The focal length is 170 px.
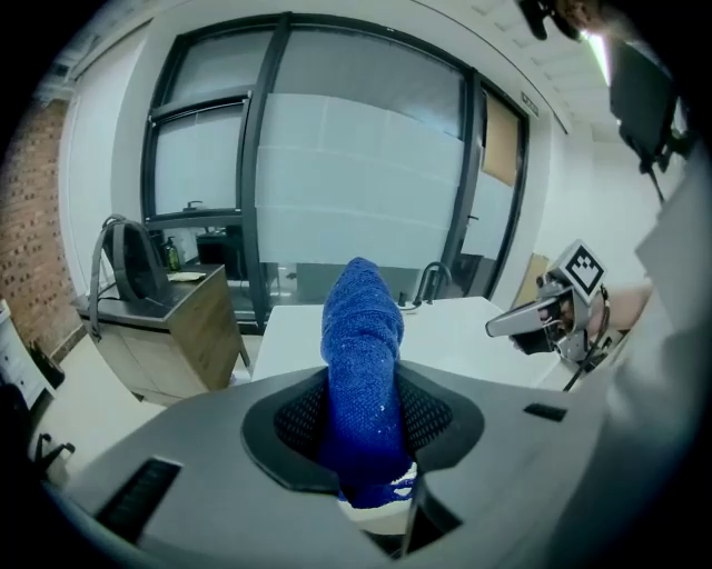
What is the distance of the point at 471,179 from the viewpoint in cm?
112.6

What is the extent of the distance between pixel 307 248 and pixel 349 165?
2.065ft

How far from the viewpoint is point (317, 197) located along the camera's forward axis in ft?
3.31

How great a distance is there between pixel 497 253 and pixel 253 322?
8.453ft

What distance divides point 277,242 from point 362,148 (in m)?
0.85

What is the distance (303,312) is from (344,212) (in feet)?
2.36

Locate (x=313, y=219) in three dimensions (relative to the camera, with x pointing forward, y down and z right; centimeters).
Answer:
(106.1, -42.6, -30.0)

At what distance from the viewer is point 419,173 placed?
107.9cm

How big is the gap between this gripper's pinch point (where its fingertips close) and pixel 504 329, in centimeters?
23.8

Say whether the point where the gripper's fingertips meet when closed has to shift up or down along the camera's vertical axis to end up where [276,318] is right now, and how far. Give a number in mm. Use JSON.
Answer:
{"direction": "down", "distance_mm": 104}

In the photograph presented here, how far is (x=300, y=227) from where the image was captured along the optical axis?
3.486 ft

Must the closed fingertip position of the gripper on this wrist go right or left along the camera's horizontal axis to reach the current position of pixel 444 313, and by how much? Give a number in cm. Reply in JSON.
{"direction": "right", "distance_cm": 49.3}

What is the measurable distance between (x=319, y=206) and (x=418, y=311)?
90.2 centimetres

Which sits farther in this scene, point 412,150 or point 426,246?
point 426,246

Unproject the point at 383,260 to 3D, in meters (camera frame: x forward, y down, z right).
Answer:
(1.298, -0.178, 0.195)

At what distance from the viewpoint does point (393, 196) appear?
1111mm

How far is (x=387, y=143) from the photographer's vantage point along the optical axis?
3.117 feet

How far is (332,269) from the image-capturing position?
4.298ft

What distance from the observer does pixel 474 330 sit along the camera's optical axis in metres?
0.80

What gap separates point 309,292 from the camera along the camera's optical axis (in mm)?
1362

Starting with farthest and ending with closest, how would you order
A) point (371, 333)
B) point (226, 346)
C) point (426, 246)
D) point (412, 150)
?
point (426, 246) → point (412, 150) → point (226, 346) → point (371, 333)

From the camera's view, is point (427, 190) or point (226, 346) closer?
point (226, 346)

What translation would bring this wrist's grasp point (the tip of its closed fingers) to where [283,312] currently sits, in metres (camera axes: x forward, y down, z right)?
(0.631, 0.085, -0.358)

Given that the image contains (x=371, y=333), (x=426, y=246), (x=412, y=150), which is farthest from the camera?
(x=426, y=246)

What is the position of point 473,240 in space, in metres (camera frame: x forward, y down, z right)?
(1.416, -0.413, 1.108)

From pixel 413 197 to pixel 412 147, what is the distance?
0.37 metres

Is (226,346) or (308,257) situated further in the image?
(308,257)
